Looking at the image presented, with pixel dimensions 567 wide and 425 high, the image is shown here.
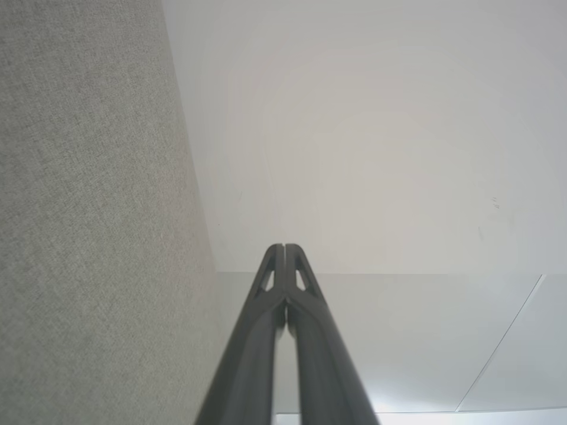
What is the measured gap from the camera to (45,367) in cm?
15.6

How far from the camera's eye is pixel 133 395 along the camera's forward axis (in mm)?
239

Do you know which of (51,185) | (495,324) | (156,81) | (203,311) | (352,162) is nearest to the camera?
(51,185)

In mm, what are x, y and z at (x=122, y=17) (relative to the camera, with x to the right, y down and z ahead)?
(-128, -155, 224)

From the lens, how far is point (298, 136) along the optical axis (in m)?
0.57

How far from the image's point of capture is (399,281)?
2.605 feet

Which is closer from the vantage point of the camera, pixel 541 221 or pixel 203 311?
pixel 203 311

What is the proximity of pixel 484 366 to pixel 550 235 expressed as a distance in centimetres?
60.4

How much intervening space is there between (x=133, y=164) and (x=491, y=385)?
4.452 ft

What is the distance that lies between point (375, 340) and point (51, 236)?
0.99 m

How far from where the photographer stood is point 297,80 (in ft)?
1.70

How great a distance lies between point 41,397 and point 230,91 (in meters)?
0.51

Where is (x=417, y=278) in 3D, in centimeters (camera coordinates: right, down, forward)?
(36.2, 17.9, 77.8)

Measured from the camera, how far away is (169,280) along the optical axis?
30.9 cm

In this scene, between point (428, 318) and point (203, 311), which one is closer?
point (203, 311)

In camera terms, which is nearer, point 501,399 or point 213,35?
point 213,35

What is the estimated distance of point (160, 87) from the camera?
0.978ft

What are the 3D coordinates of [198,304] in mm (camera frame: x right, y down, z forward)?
(-117, 127, 404)

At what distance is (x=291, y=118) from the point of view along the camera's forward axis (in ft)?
1.83

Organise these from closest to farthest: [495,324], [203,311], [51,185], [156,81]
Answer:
[51,185] → [156,81] → [203,311] → [495,324]

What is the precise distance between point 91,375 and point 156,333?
86 millimetres

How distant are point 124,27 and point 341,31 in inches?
14.12

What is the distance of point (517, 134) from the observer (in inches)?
19.92
